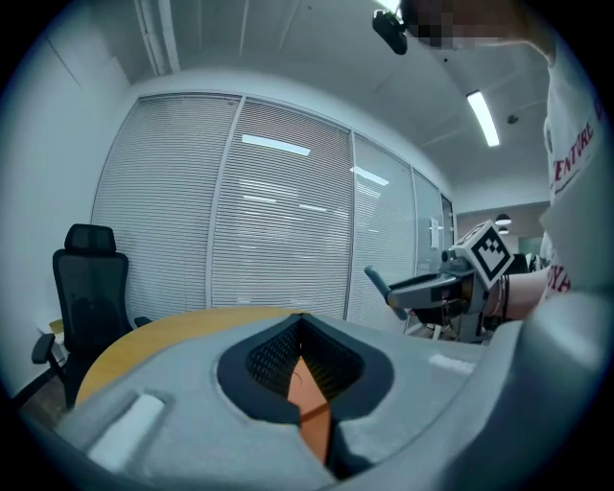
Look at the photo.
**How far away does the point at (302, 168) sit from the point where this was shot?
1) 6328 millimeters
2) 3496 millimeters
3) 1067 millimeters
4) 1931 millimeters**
3

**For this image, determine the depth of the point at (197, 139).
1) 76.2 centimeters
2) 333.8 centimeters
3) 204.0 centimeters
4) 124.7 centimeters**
1

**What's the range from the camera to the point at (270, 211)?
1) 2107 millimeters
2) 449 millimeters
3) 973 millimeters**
3

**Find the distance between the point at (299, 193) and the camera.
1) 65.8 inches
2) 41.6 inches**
2

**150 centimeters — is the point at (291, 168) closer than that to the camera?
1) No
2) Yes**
2

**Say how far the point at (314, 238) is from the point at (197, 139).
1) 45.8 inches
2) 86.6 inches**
1

